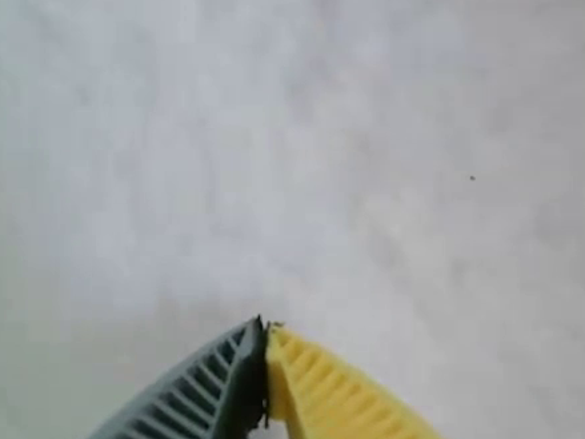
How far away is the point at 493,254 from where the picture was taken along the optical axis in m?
0.13

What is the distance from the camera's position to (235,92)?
14.2cm

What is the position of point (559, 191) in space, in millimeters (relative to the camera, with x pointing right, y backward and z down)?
(59, -134, -6)

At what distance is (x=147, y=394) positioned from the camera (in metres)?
0.10

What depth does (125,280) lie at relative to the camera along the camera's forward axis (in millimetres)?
139

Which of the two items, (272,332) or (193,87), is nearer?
(272,332)

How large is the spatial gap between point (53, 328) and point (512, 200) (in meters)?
0.11

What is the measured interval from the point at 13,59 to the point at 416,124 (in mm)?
97

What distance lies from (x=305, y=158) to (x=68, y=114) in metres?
0.06

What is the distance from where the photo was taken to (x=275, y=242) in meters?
0.14

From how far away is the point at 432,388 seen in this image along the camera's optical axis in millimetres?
130

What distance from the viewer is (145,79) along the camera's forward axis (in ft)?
0.47

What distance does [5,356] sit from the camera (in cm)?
13.8

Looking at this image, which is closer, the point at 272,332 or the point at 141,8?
the point at 272,332

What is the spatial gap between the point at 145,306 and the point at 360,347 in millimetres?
50

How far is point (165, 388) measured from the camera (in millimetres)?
103

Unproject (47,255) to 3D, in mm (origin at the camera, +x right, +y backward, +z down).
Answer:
(-57, -141, 8)

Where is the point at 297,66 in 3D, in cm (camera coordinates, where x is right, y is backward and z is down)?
(0.1, -14.2, -3.6)

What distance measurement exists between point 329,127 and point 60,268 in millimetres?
70

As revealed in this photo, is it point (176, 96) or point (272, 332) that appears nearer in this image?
point (272, 332)

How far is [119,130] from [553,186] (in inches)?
3.95
